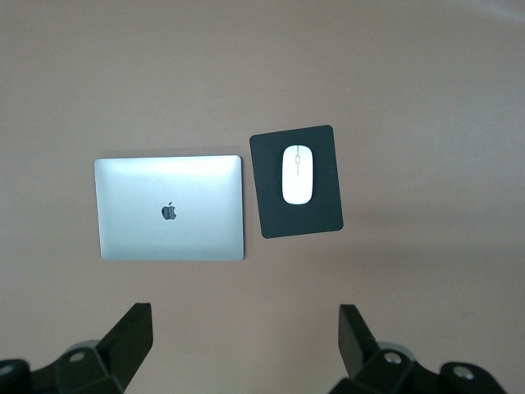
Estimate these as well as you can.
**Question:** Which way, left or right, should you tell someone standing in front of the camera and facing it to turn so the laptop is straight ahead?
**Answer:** right

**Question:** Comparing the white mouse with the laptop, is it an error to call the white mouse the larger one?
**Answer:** yes

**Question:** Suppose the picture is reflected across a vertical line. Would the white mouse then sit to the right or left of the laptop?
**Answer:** left

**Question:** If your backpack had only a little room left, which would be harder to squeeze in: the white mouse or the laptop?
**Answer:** the laptop

